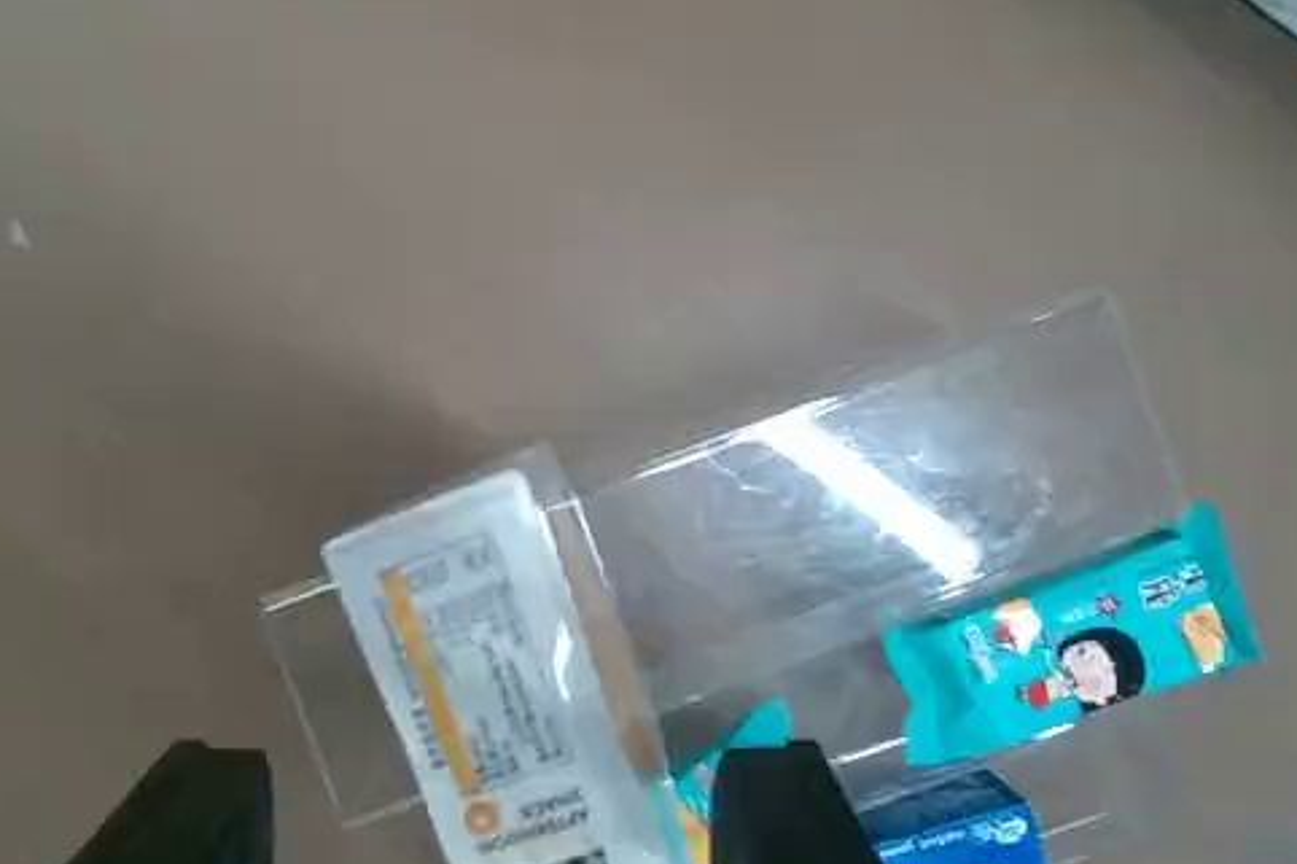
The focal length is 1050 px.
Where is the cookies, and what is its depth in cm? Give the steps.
Location: (507, 773)
Endpoints: (428, 810), (618, 734)
Apparent size = √((618 − 428)² + (810 − 734)²) = 205 px
Physical size ≈ 3.4 cm
Distance = focal length × physical size ÷ apparent size = 1050 × 3.4 ÷ 205 = 17.4 cm
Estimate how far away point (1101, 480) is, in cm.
32.7
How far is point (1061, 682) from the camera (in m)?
0.352
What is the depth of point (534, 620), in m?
0.170
